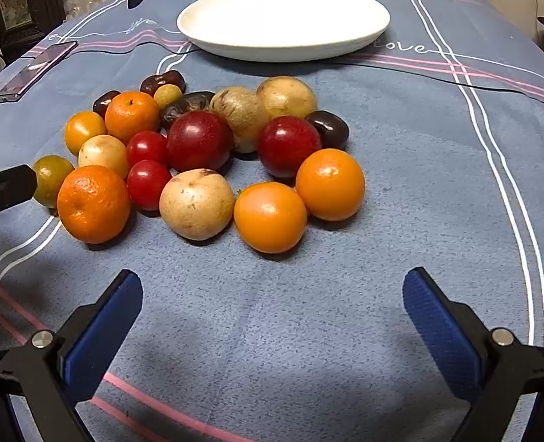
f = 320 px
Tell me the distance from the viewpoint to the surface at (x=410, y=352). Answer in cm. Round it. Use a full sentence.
Along the camera's viewing axis, the surface at (x=410, y=352) is 13 cm out.
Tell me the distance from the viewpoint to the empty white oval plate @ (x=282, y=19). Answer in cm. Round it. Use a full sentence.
Along the camera's viewing axis, the empty white oval plate @ (x=282, y=19) is 34 cm out.
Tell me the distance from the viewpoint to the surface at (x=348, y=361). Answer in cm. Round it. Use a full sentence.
Along the camera's viewing axis, the surface at (x=348, y=361) is 13 cm out.
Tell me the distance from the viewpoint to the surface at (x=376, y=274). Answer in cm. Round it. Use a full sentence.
Along the camera's viewing axis, the surface at (x=376, y=274) is 15 cm out.
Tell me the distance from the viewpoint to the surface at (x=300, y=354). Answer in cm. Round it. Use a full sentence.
Along the camera's viewing axis, the surface at (x=300, y=354) is 13 cm out.
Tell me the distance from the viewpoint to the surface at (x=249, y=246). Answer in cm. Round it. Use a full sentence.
Along the camera's viewing axis, the surface at (x=249, y=246) is 17 cm out.
